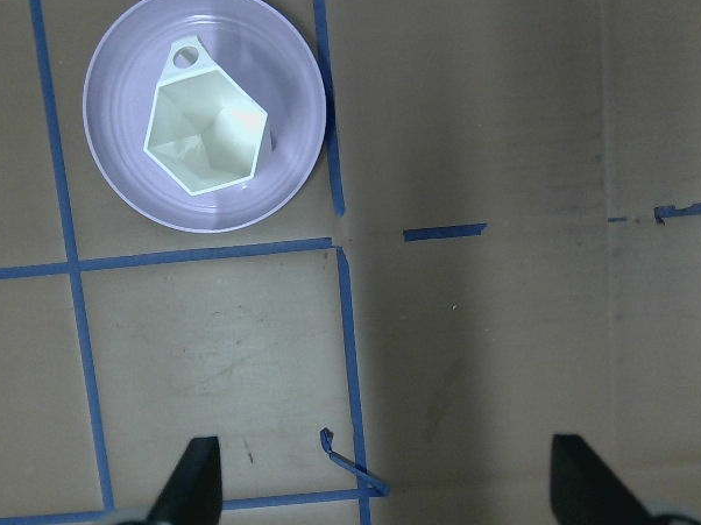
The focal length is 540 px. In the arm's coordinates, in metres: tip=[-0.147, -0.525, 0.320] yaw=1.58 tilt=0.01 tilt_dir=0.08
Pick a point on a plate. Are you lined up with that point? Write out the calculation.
Plate: at (246, 35)
Going straight down, the gripper lands at: (360, 271)
Gap right in the image: about -0.095 m
Gap up in the image: about 0.203 m
Image right, in the arm's axes = (cos(yaw), sin(yaw)) = (cos(1.58), sin(1.58)) = (-0.009, 1.000)
Image up, in the arm's axes = (-sin(yaw), cos(yaw)) = (-1.000, -0.009)
Move = gap right * image right + gap up * image up = -0.095 * (-0.009, 1.000) + 0.203 * (-1.000, -0.009) = (-0.202, -0.097) m
Target = tip + move = (-0.147, -0.525) + (-0.202, -0.097) = (-0.349, -0.622) m
Distance to move = sqrt((-0.202)^2 + (-0.097)^2) = 0.224 m
Lined up (within 0.02 m)? 0.224 >= 0.02, so no
